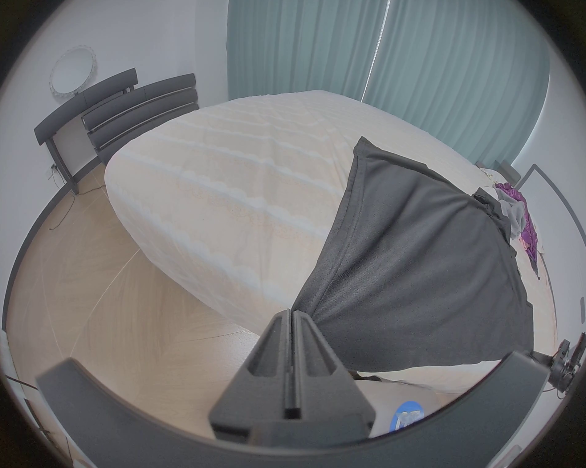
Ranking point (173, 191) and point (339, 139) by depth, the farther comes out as point (339, 139).
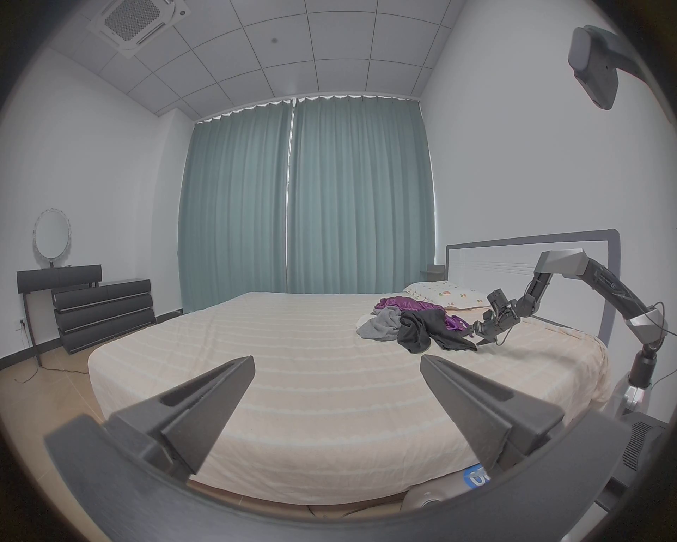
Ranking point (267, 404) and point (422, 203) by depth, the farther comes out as point (422, 203).
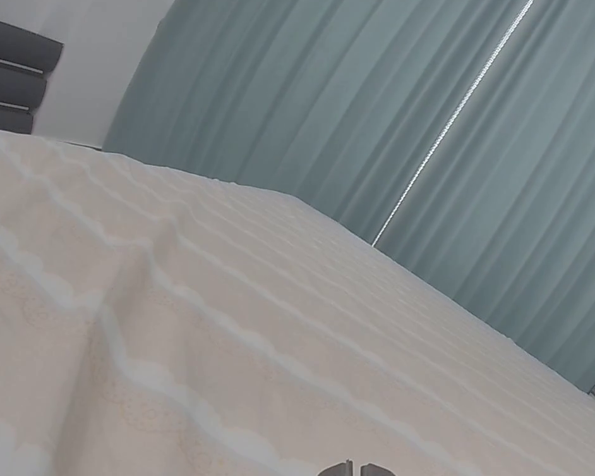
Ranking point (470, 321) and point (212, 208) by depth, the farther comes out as point (470, 321).
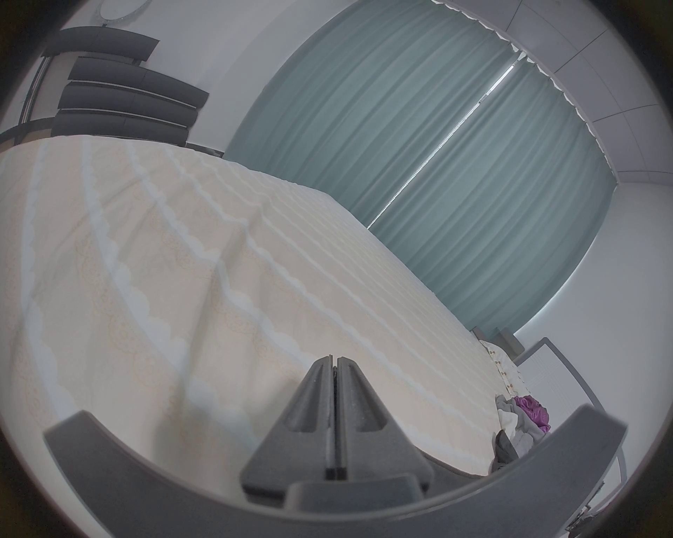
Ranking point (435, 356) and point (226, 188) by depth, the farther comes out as point (435, 356).
